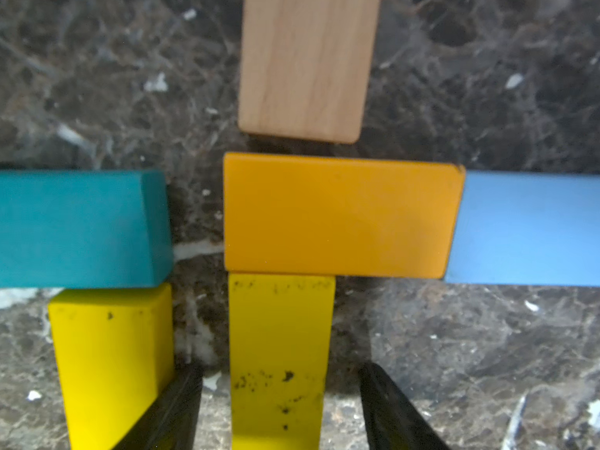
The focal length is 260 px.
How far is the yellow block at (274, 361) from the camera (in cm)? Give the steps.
Physical size ≈ 2.9 cm
Edge pixels: (230, 361), (327, 361)
Apparent size = 327 - 230 = 97 px
Depth = focal length * physical size / apparent size = 260 * 2.9 / 97 = 7.8 cm
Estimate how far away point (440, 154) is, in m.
0.079
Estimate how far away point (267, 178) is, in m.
0.064
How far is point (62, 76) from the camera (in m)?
0.072
